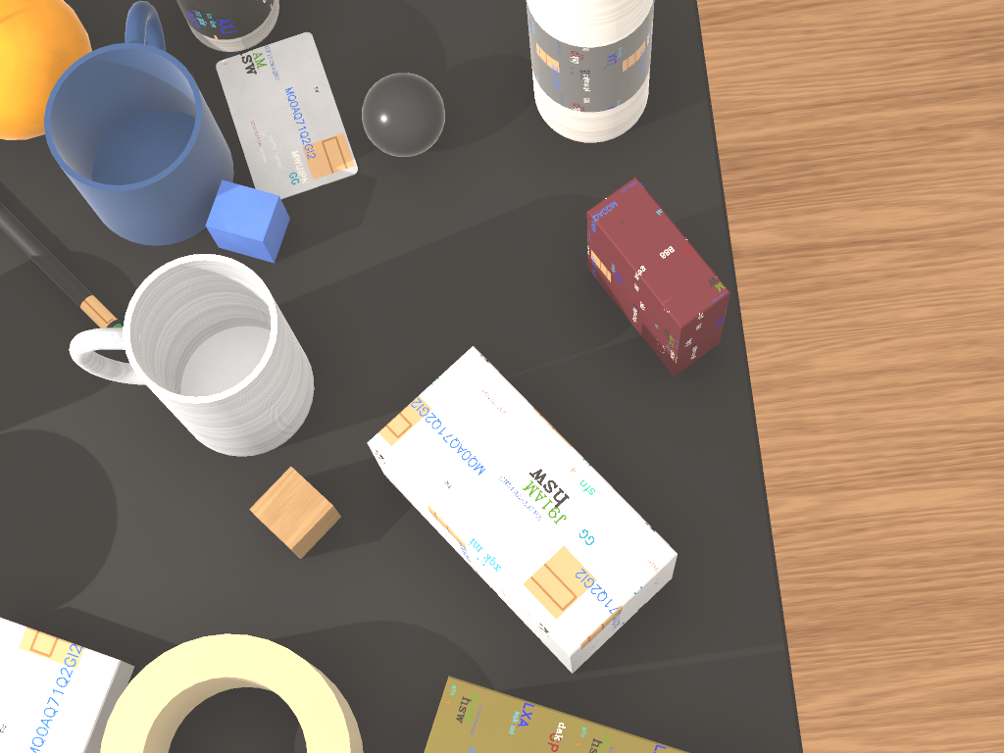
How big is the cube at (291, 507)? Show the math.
Physical size ~ 3.6 cm
Edge pixels: (270, 487), (321, 537)
Apparent size = sqrt((321 - 270)**2 + (537 - 487)**2) = 71 px
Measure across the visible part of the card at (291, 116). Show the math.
Physical size ~ 5.3 cm
Edge pixels: (238, 134), (334, 102)
Apparent size = sqrt((334 - 238)**2 + (134 - 102)**2) = 101 px
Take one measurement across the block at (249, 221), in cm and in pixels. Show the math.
Physical size ~ 4.0 cm
Edge pixels: (210, 210), (284, 231)
Apparent size = sqrt((284 - 210)**2 + (231 - 210)**2) = 77 px
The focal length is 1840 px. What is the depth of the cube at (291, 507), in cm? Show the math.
Depth = focal length * physical size / apparent size = 1840 * 3.6 / 71 = 93.3 cm
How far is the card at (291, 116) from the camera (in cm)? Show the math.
Depth = focal length * physical size / apparent size = 1840 * 5.3 / 101 = 96.6 cm
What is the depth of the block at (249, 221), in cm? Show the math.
Depth = focal length * physical size / apparent size = 1840 * 4.0 / 77 = 95.6 cm
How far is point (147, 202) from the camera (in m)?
0.897
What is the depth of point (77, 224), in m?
0.961
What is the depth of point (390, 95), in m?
0.925
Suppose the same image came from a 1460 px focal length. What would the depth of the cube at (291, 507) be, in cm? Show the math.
Depth = focal length * physical size / apparent size = 1460 * 3.6 / 71 = 74.0 cm
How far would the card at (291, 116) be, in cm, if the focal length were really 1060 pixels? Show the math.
Depth = focal length * physical size / apparent size = 1060 * 5.3 / 101 = 55.6 cm
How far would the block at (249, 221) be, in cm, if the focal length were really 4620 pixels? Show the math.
Depth = focal length * physical size / apparent size = 4620 * 4.0 / 77 = 240.0 cm
